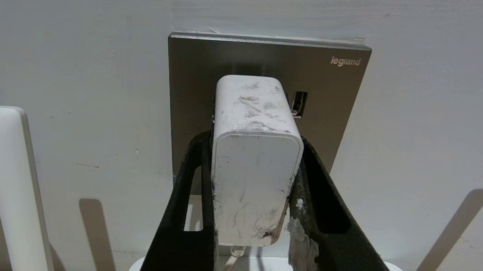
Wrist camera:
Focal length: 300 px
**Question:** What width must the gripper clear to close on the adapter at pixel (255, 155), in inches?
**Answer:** Close to 1.2 inches.

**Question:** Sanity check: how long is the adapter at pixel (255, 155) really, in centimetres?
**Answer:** Maybe 7.1 centimetres.

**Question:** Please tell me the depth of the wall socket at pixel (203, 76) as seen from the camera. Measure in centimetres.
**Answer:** Somewhere near 14.2 centimetres.

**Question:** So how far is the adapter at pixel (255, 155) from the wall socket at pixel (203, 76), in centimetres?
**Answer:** 5.9 centimetres or so.

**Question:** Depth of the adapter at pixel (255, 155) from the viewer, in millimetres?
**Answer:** 100 millimetres or so.

